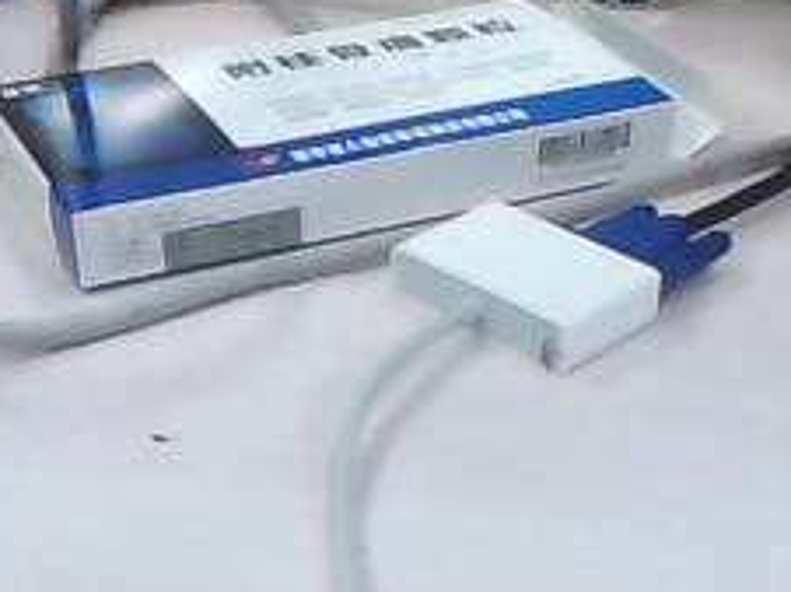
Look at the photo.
| the small white adapter at (x=554, y=292) real-world length | 6.1 cm. |
| the blue-and-white box range from camera | 43.2 cm. |
